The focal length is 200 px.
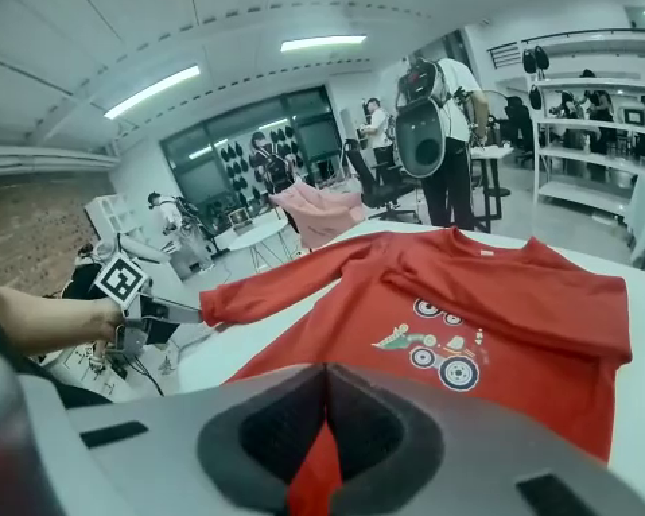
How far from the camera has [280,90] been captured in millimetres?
3461

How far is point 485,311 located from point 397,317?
11.1 cm

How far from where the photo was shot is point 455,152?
1057 millimetres

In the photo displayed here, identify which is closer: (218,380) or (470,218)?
(218,380)

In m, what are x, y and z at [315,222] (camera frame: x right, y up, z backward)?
(-0.059, 0.302, -1.730)

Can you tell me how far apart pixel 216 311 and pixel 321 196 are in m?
1.934

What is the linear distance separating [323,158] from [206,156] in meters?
2.465

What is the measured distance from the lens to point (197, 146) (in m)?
3.386

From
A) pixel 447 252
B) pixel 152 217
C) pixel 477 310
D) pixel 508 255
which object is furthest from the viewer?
pixel 152 217

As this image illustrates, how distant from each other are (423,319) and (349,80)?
16.869 feet

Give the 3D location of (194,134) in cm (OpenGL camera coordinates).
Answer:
(-251.5, 245.5, -328.2)

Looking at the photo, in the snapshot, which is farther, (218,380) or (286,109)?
(286,109)

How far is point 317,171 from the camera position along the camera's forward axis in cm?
435.1

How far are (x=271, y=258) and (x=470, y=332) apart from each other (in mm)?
2768

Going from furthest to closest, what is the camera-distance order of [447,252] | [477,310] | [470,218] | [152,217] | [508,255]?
[152,217], [470,218], [447,252], [508,255], [477,310]

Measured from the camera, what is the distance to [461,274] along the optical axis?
0.276 metres

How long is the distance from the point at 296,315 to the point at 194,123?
4.656m

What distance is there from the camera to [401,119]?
1.086m

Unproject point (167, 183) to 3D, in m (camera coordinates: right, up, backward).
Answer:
(-2.965, 1.439, -3.242)

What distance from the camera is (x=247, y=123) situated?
3.566m

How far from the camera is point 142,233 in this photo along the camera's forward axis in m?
3.154

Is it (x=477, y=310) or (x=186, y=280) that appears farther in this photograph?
(x=186, y=280)

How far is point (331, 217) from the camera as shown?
165.8cm
